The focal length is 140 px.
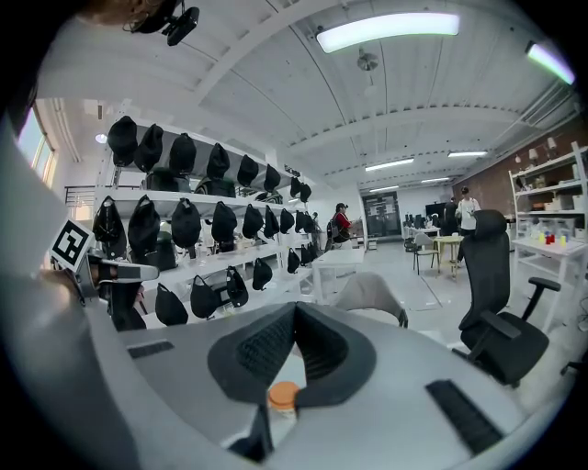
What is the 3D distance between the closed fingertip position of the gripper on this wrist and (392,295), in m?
1.01

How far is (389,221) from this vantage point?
4.77 meters

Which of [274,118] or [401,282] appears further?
[401,282]

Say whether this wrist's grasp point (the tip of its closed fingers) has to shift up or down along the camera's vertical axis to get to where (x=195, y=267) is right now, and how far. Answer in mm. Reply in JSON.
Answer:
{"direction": "down", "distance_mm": 134}

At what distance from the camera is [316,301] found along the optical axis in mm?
1873

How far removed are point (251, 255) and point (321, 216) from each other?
4.41m

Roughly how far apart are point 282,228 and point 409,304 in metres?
2.02

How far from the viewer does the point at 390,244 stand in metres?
4.81

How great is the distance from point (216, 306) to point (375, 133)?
3177mm

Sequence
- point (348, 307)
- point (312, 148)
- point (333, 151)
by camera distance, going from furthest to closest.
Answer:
point (333, 151)
point (312, 148)
point (348, 307)

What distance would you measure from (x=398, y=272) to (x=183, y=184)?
3.71 metres

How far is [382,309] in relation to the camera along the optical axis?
811mm

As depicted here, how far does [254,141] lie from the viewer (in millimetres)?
1910

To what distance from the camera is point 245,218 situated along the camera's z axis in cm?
97.5

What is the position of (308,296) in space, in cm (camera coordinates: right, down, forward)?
(17.9, 94.7, 202.2)

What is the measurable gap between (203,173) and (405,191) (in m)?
6.27

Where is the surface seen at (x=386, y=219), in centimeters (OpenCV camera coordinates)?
(345.7, -59.7, 480.0)

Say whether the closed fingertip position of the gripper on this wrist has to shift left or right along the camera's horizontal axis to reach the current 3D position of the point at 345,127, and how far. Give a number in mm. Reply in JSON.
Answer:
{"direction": "right", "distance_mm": 887}

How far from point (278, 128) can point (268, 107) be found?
19.95 inches

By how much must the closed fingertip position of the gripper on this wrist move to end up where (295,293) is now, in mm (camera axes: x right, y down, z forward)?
(-13, 913, 2103)

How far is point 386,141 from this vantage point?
2414 mm

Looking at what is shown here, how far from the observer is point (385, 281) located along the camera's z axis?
87.1 centimetres

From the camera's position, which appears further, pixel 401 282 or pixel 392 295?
pixel 401 282

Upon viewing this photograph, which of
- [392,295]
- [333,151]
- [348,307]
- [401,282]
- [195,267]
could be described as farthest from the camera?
[333,151]

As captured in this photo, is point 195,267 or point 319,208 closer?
point 195,267

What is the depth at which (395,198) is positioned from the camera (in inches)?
181.73

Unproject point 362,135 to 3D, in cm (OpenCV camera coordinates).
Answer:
(131.7, -200.3, 227.4)
